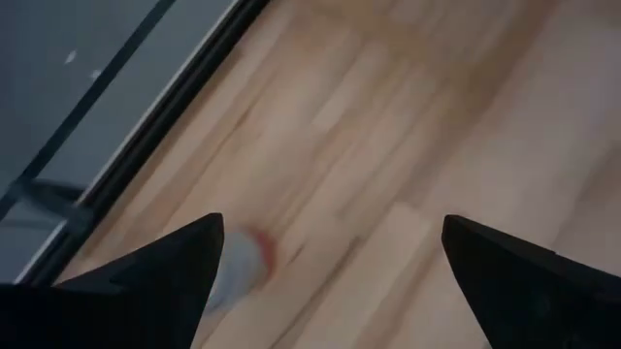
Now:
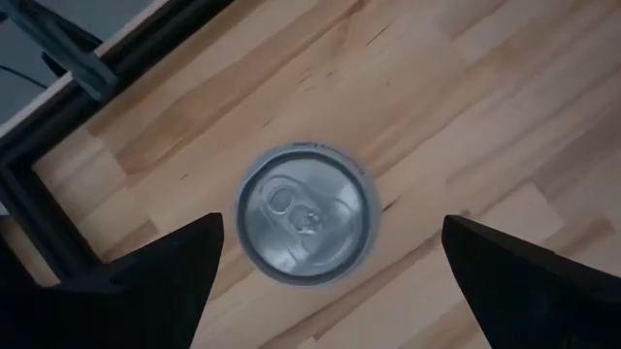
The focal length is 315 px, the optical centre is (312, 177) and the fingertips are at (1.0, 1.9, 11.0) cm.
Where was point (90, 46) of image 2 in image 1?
[73, 198]
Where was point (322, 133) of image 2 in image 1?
[240, 210]
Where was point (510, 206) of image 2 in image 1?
[389, 223]
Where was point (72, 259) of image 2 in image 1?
out of view
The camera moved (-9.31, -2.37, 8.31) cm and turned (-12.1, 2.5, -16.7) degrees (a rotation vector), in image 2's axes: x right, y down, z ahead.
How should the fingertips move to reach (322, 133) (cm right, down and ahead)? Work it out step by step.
Same point in image 1: (240, 210)
Lens distortion: small
Corrected for the turn = (240, 210) rotated by (12.1, -2.5, 16.7) degrees = (228, 120)
Shift in x = 228 − 322 = -94 px
Pixels from centre = 228 − 312 = -84 px
Depth = (focal length × move right − pixels from centre × move ahead) / shift = (315 × (-9.31) − (-84) × 8.31) / (-94) = (-2932.65 − (-698.04)) / (-94) = -2234.61 / (-94) = 23.8 cm
Right of the camera = (x − centre x) × depth / focal length = (322 − 312) × 23.8 / 315 = 0.8 cm
Down from the camera = (y − centre y) × depth / focal length = (133 − 177) × 23.8 / 315 = -3.3 cm
From the fingertips = (right, down, depth) − fingertips = (0.8, -3.3, 23.8) − (1.0, 1.9, 11.0) = (-0.2, -5.2, 12.8) cm
Between the fingers? no
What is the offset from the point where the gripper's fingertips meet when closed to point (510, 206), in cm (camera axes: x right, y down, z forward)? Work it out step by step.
Same point in image 1: (389, 223)
Lens distortion: small
Corrected for the turn = (389, 223) rotated by (12.1, -2.5, 16.7) degrees = (367, 175)
Shift in x = 367 − 510 = -143 px
Pixels from centre = 367 − 312 = 55 px
Depth = (focal length × move right − pixels from centre × move ahead) / shift = (315 × (-9.31) − 55 × 8.31) / (-143) = (-2932.65 − 457.05) / (-143) = -3389.7 / (-143) = 23.7 cm
Right of the camera ≈ 15.1 cm
Down from the camera ≈ 2.2 cm
From the fingertips = (right, down, depth) − fingertips = (15.1, 2.2, 23.7) − (1.0, 1.9, 11.0) = (14.1, 0.3, 12.7) cm
Between the fingers? no
